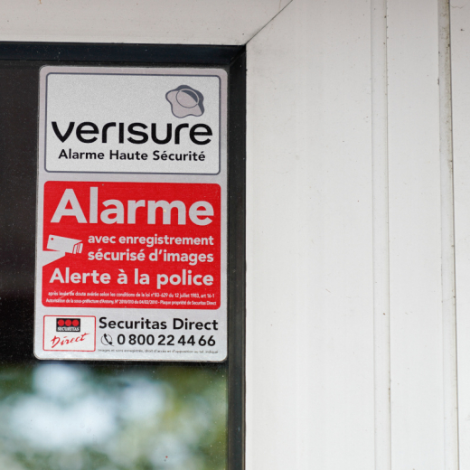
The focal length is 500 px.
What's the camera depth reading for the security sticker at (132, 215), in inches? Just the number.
9.9
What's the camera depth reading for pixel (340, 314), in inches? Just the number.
9.6
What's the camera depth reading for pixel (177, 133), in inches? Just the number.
10.1
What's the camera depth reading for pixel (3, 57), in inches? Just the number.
10.1
